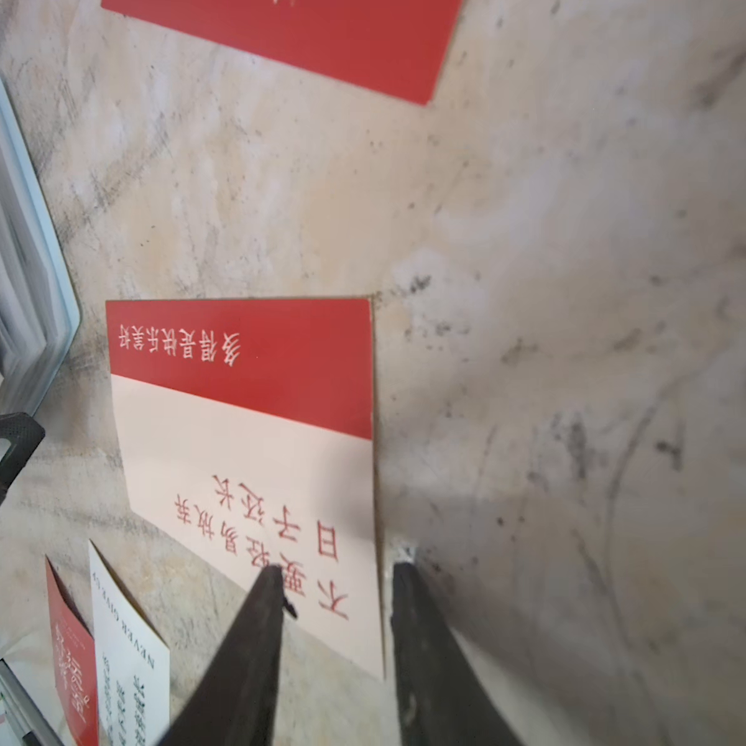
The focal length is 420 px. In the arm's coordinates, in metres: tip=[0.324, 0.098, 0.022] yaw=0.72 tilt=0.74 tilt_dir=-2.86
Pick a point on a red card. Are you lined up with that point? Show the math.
Red card: at (377, 45)
Going straight down, the gripper lands at: (369, 568)
Gap right in the image ≈ 0.001 m
Gap up in the image ≈ 0.110 m
Image right, in the arm's axes = (cos(yaw), sin(yaw)) = (cos(0.72), sin(0.72)) = (0.752, 0.659)
Image up, in the arm's axes = (-sin(yaw), cos(yaw)) = (-0.659, 0.752)
Move = gap right × image right + gap up × image up = 0.001 × (0.752, 0.659) + 0.110 × (-0.659, 0.752) = (-0.072, 0.083) m
Target = tip + move = (0.324, 0.098) + (-0.072, 0.083) = (0.252, 0.181) m
Distance to move = √((-0.072)² + 0.083²) = 0.110 m
Lined up (within 0.02 m)? 0.110 ≥ 0.02, so no
